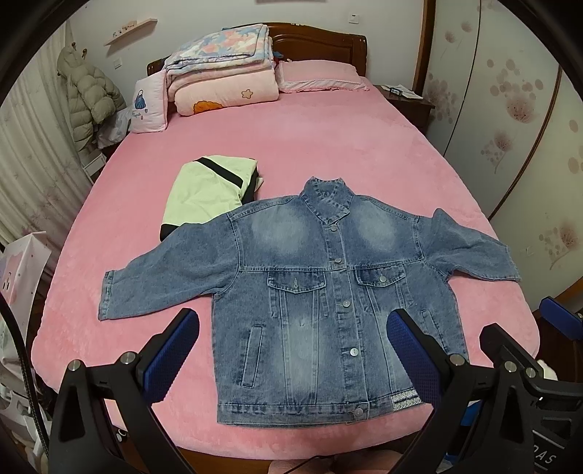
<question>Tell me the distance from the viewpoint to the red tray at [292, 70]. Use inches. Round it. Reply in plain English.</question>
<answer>I don't see the red tray anywhere in the frame.</answer>
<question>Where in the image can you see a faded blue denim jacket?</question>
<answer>[320, 292]</answer>
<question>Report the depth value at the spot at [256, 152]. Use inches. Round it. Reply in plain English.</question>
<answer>Seen from the camera, the spot at [256, 152] lies at a depth of 31 inches.</answer>
